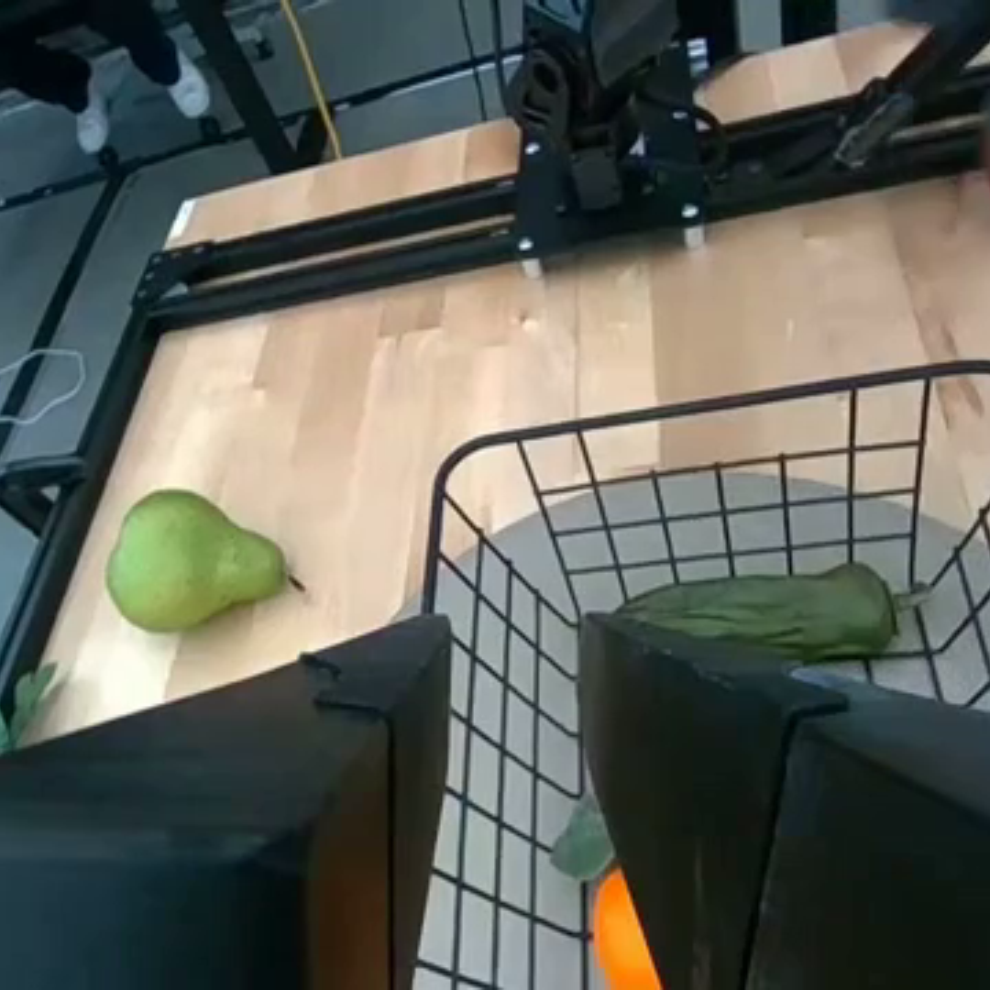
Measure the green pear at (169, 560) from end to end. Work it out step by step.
True size: about 8.3 cm
Edge pixels: (109, 584), (245, 531)
Size in the image = sqrt((245 - 109)^2 + (584 - 531)^2) = 146 px
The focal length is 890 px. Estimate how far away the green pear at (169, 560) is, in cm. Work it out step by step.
Distance = focal length * true size / size in the image = 890 * 8.3 / 146 = 50.6 cm
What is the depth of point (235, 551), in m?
0.528
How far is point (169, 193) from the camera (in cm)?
342.2
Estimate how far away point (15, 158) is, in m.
3.989
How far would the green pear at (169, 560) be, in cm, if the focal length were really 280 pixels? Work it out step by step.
Distance = focal length * true size / size in the image = 280 * 8.3 / 146 = 15.9 cm
